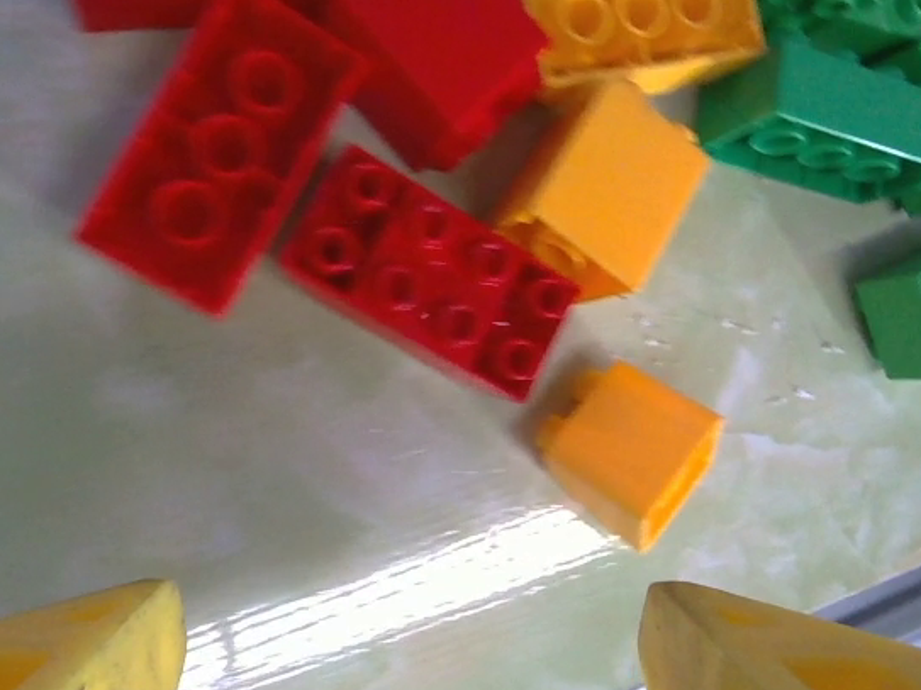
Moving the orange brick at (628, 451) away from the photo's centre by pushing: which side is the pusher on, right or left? Left.
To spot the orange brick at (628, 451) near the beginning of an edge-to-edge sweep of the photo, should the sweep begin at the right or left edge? Right.
